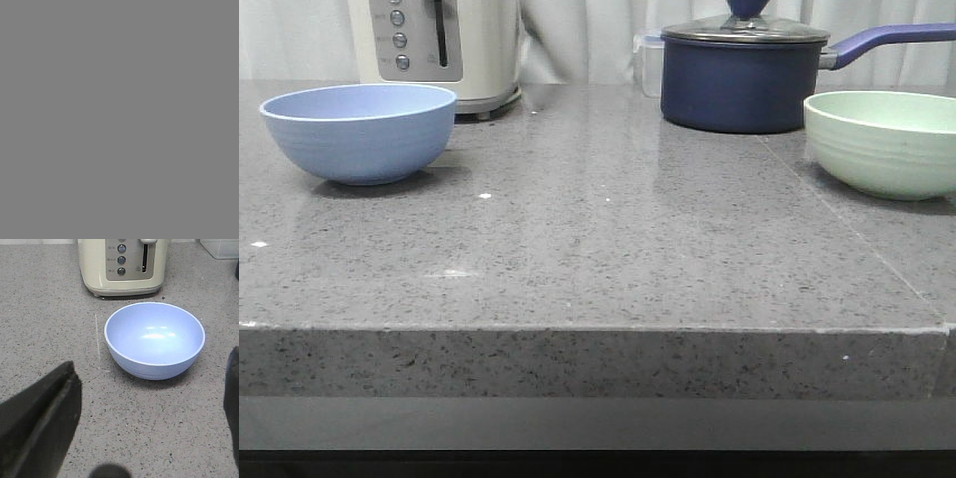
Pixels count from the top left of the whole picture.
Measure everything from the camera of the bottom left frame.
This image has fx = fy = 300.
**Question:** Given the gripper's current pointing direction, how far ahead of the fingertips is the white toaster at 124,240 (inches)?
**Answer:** 15.5 inches.

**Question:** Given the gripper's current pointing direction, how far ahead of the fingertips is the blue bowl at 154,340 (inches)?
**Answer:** 12.4 inches.

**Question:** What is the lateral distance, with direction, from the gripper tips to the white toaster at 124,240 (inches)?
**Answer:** From here, 1.9 inches to the left.

